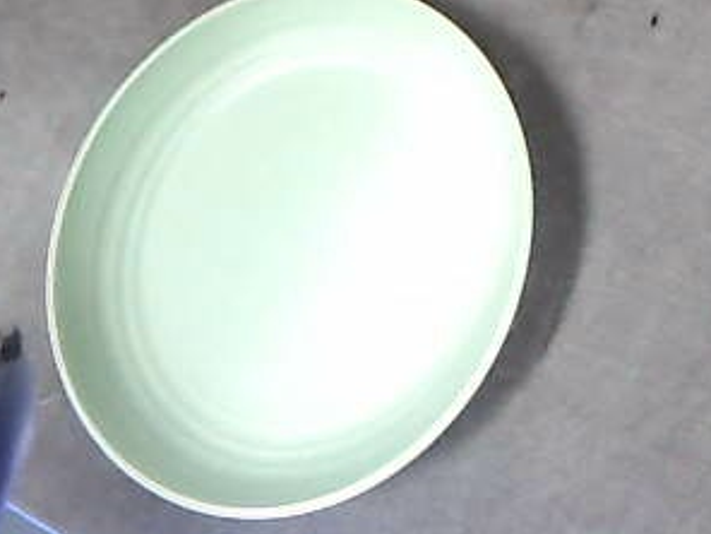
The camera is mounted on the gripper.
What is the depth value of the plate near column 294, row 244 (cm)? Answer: 41.4
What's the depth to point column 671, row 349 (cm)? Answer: 34.9
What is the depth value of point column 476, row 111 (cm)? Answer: 38.0
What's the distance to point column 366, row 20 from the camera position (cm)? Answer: 40.5
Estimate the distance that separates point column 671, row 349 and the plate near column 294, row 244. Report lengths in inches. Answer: 5.7
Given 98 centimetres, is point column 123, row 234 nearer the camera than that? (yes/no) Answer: yes
